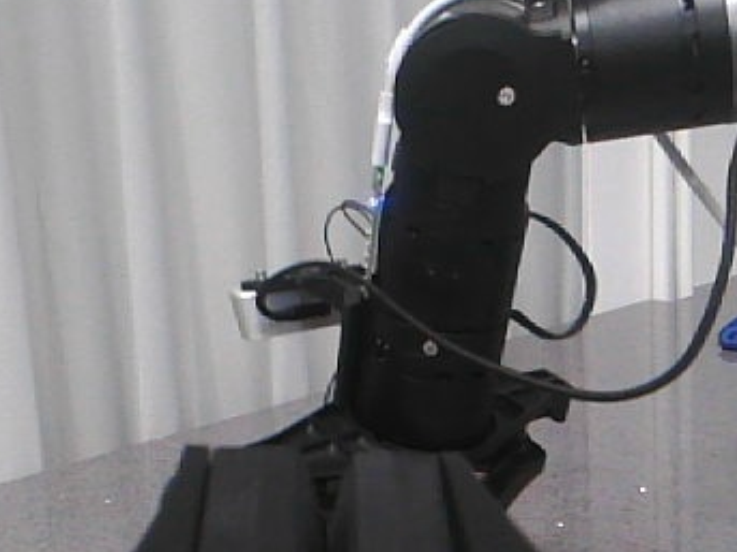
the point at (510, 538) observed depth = 0.09m
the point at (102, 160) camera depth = 0.79m
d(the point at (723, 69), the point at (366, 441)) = 0.20m
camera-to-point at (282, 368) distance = 0.92m
